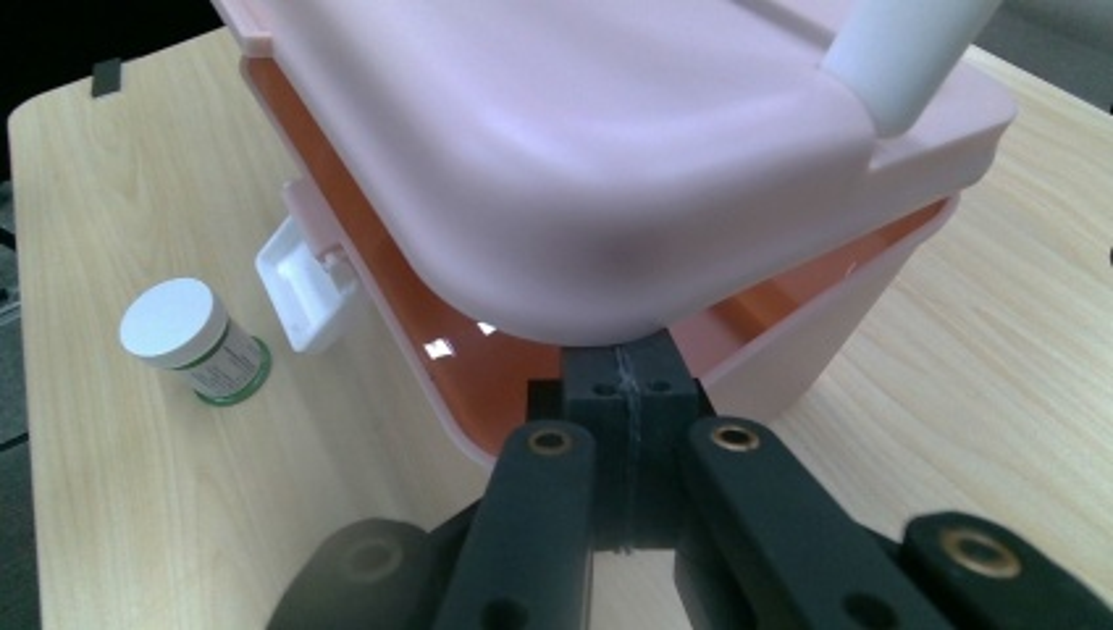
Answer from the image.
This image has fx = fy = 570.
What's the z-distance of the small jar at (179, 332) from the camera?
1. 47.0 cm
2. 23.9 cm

2

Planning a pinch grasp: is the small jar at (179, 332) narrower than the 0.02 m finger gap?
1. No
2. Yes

1

